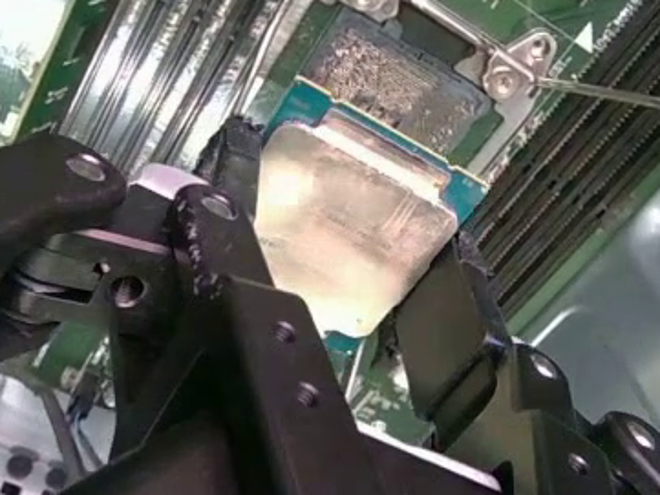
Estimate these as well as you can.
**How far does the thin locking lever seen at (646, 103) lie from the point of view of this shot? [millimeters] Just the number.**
208

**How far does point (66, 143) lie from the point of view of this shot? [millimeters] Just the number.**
106

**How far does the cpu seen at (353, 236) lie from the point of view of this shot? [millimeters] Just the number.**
147

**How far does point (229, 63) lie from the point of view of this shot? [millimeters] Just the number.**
200

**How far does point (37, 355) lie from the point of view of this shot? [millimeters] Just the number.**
254

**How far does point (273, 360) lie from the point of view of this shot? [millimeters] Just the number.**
80

